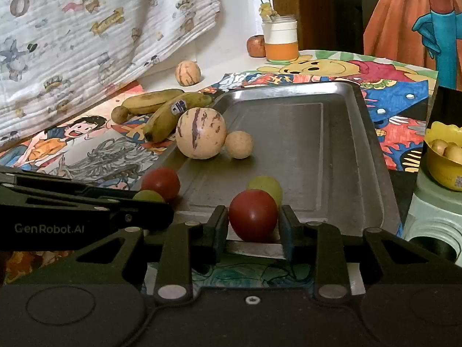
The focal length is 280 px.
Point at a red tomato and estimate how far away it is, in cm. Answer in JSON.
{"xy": [252, 214], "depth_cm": 13.8}
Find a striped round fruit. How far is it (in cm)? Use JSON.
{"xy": [202, 130], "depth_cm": 24.6}
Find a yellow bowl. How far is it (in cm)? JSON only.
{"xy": [454, 176], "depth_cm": 48.3}
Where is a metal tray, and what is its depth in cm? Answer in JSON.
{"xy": [315, 141], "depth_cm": 26.9}
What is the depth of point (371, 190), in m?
0.181
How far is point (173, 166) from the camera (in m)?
0.260
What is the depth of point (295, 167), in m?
0.236
